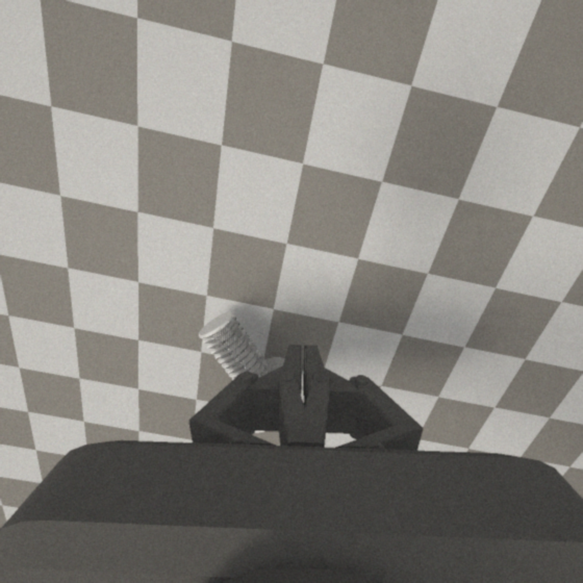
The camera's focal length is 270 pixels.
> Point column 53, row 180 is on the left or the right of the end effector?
left
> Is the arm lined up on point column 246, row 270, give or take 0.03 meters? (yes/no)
no
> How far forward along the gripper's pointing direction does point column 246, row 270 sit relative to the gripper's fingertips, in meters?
approximately 0.03 meters
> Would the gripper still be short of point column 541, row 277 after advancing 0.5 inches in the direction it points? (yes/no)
yes
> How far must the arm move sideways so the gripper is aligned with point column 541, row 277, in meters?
right by 0.12 meters
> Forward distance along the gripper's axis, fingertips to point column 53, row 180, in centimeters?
approximately 3 centimeters
